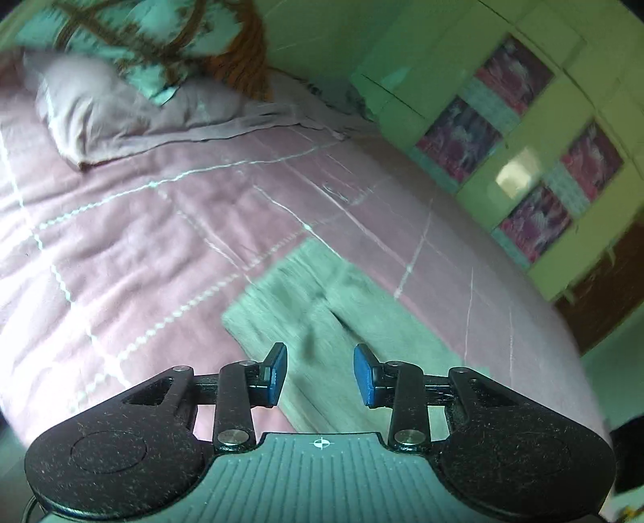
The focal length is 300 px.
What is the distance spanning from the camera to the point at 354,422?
0.212 m

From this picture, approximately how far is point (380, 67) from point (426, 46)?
1.253 ft

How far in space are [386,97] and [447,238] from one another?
5.183 ft

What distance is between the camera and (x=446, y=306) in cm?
49.2

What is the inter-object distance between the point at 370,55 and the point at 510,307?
194.0cm

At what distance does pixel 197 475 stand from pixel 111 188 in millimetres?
306

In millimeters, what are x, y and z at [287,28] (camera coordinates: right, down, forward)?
(-121, -913, 818)

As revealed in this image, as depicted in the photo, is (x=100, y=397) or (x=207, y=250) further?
(x=207, y=250)

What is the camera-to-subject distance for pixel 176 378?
84 mm

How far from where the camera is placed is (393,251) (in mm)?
515

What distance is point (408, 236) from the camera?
596mm

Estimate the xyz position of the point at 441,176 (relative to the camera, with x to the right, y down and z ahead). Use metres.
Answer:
(0.838, -0.686, 1.873)

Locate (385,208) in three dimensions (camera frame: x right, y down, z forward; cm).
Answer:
(14.0, -14.6, 62.3)

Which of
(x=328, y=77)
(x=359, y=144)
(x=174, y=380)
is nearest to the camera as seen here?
(x=174, y=380)

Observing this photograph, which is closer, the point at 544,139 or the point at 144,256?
the point at 144,256

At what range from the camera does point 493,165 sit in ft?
5.543

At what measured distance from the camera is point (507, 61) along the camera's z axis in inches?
51.80

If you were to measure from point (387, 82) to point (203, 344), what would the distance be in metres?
2.166

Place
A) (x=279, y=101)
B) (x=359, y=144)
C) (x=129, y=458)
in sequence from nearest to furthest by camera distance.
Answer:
(x=129, y=458), (x=279, y=101), (x=359, y=144)

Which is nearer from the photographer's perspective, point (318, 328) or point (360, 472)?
point (360, 472)

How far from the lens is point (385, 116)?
6.112ft

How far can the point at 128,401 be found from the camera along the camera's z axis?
0.223ft

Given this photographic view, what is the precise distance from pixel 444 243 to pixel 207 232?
595mm
